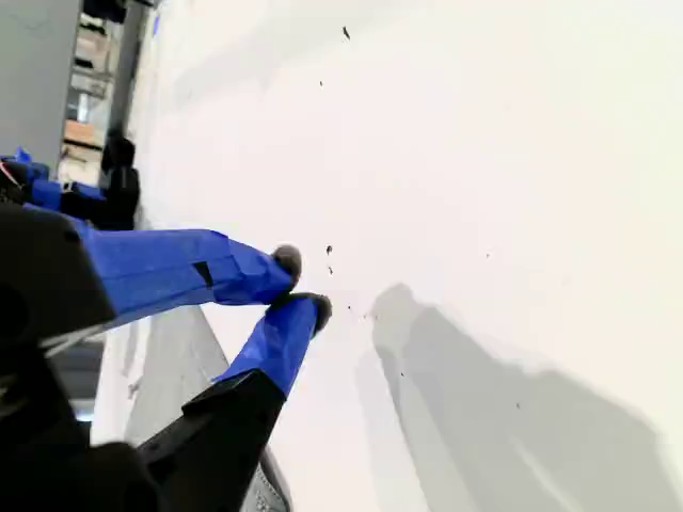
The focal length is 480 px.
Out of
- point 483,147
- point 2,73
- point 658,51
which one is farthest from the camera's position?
point 2,73

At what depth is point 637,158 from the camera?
0.328ft

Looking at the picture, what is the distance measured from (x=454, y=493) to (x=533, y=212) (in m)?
0.077

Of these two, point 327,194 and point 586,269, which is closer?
point 586,269

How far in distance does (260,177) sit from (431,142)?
0.119 meters

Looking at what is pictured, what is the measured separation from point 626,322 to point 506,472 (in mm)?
47

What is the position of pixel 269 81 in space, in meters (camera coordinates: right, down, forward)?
(-0.039, -0.089, 0.249)

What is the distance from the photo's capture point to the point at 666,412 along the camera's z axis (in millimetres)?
91

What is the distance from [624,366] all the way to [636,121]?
51mm

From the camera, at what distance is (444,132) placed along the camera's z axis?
5.74 inches

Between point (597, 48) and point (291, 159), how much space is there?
0.138 metres

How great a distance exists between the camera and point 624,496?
3.81 inches

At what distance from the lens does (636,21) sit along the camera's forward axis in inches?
4.02

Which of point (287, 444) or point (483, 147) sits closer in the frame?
point (483, 147)

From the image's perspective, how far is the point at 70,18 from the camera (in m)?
0.557

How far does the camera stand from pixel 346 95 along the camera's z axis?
0.190 metres

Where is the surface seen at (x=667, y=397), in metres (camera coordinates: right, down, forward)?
(0.061, 0.027, 0.091)

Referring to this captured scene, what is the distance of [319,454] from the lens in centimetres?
18.1

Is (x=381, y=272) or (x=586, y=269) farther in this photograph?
(x=381, y=272)

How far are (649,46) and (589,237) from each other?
41 millimetres

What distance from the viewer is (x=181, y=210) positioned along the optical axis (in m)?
0.358

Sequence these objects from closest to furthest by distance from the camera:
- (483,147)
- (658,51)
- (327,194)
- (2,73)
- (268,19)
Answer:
1. (658,51)
2. (483,147)
3. (327,194)
4. (268,19)
5. (2,73)

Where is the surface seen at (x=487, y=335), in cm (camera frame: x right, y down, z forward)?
(3.7, 2.1, 12.7)
